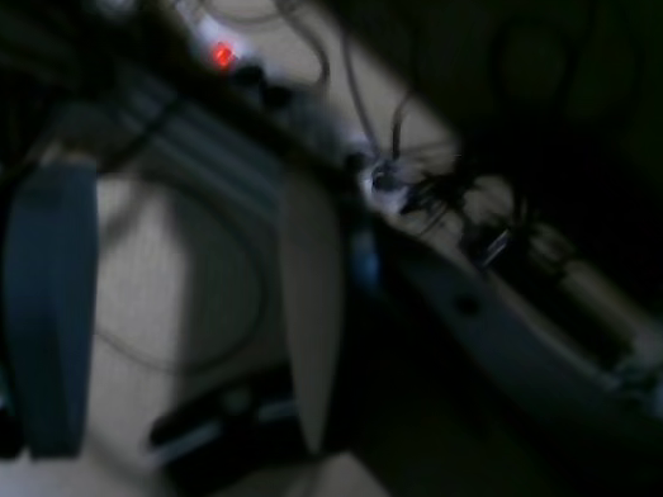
Pixel x=266, y=190 is it farther from camera than pixel x=515, y=348? (Y/N) Answer: Y.
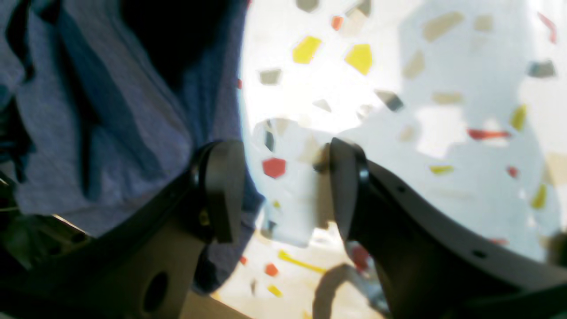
Pixel x=152, y=201 is it farther from camera than pixel x=406, y=29? (Y/N) Answer: N.
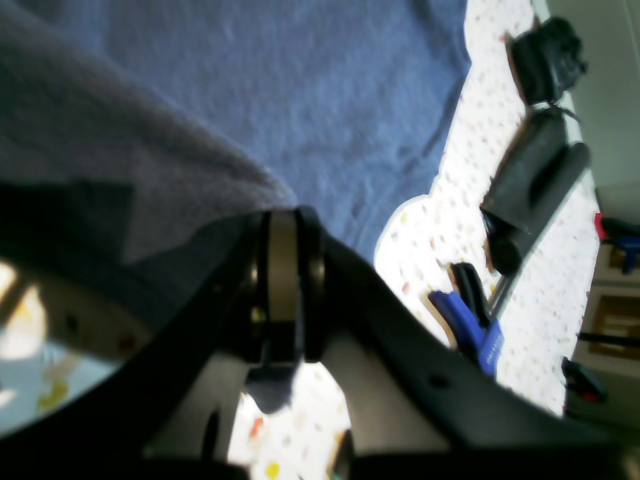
Pixel x=610, y=85 is it farther from camera than pixel x=369, y=178? (Y/N) Answer: Y.
